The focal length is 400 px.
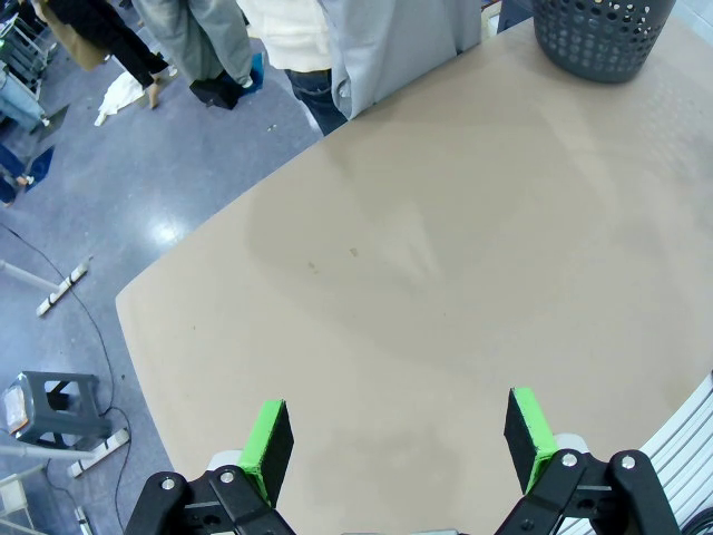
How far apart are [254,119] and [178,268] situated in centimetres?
147.1

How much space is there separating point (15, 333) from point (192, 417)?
7.792ft

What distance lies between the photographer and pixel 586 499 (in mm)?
78

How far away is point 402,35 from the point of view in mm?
478

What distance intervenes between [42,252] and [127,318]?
214.7 centimetres

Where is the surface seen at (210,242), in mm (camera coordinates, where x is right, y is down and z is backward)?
(-211, -45, -563)

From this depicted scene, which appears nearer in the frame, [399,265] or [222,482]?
[222,482]

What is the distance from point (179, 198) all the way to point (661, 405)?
191.5 cm

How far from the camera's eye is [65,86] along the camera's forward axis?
2694 millimetres

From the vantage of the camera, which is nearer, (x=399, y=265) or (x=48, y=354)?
(x=399, y=265)

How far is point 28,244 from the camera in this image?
6.793 ft

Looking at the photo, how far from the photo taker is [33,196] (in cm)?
222.8

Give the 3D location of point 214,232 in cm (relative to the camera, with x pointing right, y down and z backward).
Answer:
(-20.6, -5.9, -56.7)

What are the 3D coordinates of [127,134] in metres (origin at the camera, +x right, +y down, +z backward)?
(-1.379, -0.841, -2.080)

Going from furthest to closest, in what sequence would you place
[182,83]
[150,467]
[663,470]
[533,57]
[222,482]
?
[182,83]
[150,467]
[533,57]
[663,470]
[222,482]

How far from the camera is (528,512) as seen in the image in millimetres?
70

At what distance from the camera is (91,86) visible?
248.7 cm

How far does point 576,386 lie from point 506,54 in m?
0.500

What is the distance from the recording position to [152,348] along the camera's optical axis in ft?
1.751

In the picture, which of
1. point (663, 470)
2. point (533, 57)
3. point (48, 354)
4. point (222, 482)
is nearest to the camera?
point (222, 482)

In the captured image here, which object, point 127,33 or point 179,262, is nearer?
point 179,262

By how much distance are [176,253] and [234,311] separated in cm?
15.0

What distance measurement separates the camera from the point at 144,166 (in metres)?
1.927
